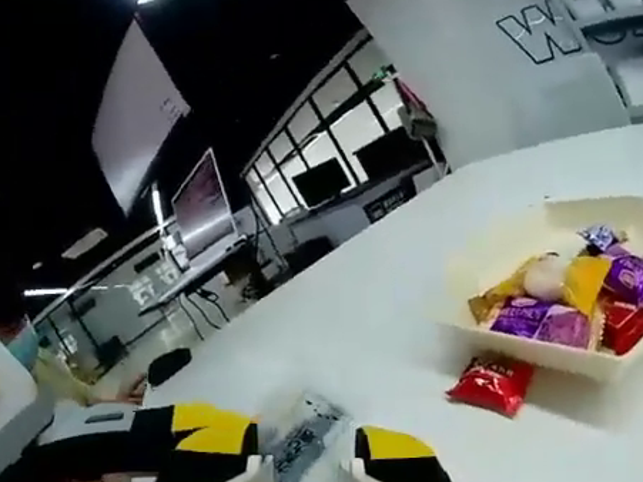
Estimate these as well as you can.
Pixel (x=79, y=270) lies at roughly 440.2 centimetres from the camera.
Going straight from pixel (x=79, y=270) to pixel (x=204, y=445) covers 633.0 centimetres.
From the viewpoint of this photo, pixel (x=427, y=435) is 12.8 centimetres away.
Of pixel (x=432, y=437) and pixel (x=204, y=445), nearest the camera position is pixel (x=204, y=445).
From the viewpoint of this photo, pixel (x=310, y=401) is 18.1 centimetres away.
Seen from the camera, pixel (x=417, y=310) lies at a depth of 26.6 centimetres.
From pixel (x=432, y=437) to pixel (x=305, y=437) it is 8.2 centimetres.
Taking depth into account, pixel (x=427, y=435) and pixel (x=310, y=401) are 8.4 centimetres apart.
